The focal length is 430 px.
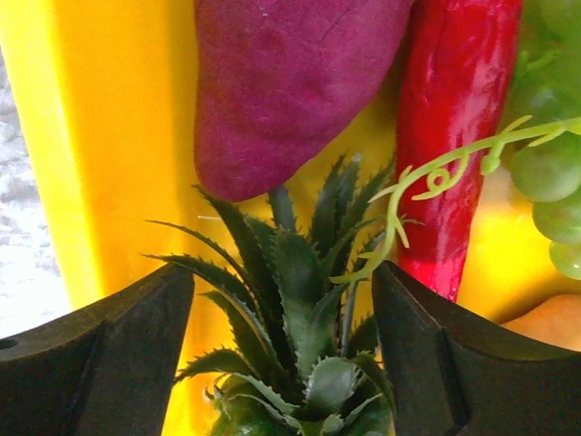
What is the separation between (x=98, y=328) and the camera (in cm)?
8.5

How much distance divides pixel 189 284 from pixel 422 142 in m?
0.086

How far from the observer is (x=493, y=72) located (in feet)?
0.352

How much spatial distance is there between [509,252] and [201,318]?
0.456ft

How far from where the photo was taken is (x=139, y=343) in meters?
0.100

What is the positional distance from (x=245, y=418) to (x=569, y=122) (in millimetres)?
137

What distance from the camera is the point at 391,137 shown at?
150 millimetres

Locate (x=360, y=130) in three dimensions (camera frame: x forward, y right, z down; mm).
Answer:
(150, 24, -31)

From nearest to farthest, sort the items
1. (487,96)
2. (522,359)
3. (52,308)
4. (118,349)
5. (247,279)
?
(522,359) → (118,349) → (487,96) → (247,279) → (52,308)

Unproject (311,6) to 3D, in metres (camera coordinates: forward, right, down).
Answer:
(0.086, 0.004, -0.043)

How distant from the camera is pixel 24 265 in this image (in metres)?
0.197

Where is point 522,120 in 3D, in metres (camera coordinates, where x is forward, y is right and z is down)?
(0.112, 0.062, -0.026)

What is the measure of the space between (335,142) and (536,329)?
0.368ft

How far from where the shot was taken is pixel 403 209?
14.2 cm

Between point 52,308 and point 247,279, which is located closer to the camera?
point 247,279

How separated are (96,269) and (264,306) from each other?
0.051m

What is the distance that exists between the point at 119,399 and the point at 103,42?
0.074 metres

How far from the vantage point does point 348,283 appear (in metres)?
0.125

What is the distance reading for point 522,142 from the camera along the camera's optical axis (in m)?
0.118

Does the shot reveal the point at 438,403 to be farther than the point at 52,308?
No

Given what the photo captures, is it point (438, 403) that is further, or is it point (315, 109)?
point (315, 109)

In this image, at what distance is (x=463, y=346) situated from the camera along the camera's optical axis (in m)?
0.071

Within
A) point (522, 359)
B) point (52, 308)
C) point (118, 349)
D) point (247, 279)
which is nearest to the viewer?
point (522, 359)
